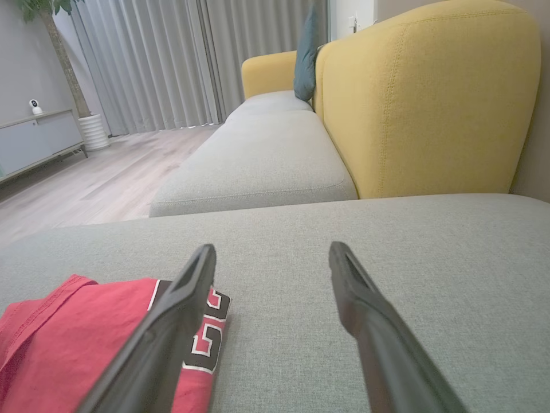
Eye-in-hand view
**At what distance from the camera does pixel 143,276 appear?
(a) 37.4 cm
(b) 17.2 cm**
(a)

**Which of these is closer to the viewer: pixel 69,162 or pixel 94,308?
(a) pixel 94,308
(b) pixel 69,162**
(a)

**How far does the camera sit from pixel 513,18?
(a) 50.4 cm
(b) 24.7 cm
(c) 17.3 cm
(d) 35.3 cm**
(a)

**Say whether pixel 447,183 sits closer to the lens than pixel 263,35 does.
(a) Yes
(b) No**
(a)

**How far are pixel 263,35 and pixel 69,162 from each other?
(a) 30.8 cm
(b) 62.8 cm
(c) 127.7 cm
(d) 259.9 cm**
(d)

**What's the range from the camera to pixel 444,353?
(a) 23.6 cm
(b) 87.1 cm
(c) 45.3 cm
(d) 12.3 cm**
(a)

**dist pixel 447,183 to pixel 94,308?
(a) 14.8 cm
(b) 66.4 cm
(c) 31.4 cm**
(b)

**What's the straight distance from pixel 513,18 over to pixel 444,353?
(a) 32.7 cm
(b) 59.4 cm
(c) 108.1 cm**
(b)

